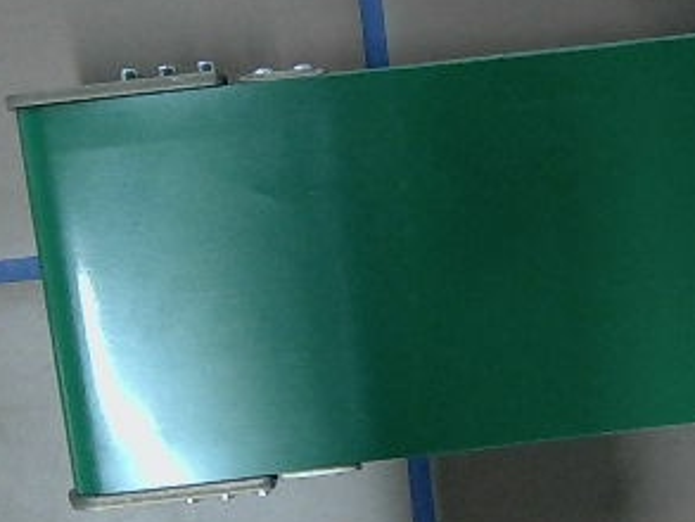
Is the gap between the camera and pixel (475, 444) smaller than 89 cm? yes
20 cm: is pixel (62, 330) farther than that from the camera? yes
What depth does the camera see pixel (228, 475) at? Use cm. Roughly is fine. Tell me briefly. Maybe 42 cm.
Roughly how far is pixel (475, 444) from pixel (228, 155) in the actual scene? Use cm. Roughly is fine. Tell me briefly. About 15 cm, straight-line.
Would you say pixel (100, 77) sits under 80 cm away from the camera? yes
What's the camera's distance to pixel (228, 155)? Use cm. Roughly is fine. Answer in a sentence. The camera is 42 cm from pixel (228, 155).
